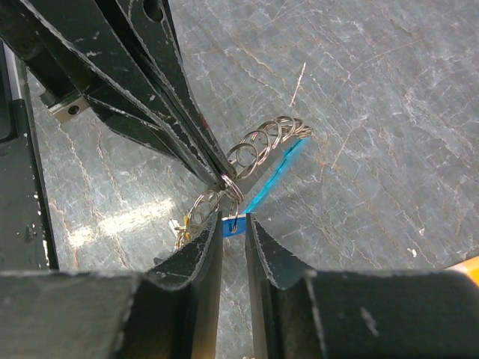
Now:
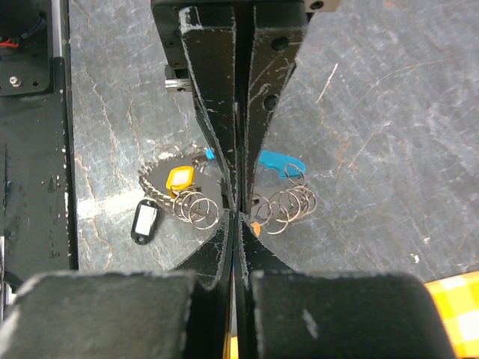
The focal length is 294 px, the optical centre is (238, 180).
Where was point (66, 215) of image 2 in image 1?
[48, 264]
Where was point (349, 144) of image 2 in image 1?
[329, 144]
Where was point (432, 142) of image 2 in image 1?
[413, 129]
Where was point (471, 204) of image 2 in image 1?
[461, 187]
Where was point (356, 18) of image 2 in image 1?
[318, 13]
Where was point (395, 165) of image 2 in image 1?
[379, 159]
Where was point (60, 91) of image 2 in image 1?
[25, 135]
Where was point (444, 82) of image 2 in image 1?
[417, 65]
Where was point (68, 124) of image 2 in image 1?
[37, 168]
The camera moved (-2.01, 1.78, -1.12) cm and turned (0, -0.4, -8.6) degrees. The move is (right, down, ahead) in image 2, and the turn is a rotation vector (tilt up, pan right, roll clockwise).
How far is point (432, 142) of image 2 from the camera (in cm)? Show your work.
Match in image 1: (413, 129)
Lens distortion: small
With the camera's turn undone = (413, 129) rotated by (0, 0.4, 8.6) degrees = (421, 156)
Disparity in y = 156 - 142 = 14 px
Pixels from centre = 156 - 180 = -24 px
Depth = (focal length * move down - pixels from centre * move ahead) / disparity = (294 * 1.78 - (-24) * (-1.12)) / 14 = (523.32 - 26.88) / 14 = 496.44 / 14 = 35.5 cm
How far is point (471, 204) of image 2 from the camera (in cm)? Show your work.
Match in image 1: (461, 187)
Lens distortion: small
With the camera's turn undone = (461, 187) rotated by (0, 0.4, 8.6) degrees = (461, 221)
Disparity in y = 221 - 204 = 17 px
Pixels from centre = 221 - 180 = 41 px
Depth = (focal length * move down - pixels from centre * move ahead) / disparity = (294 * 1.78 - 41 * (-1.12)) / 17 = (523.32 - (-45.92)) / 17 = 569.24 / 17 = 33.5 cm
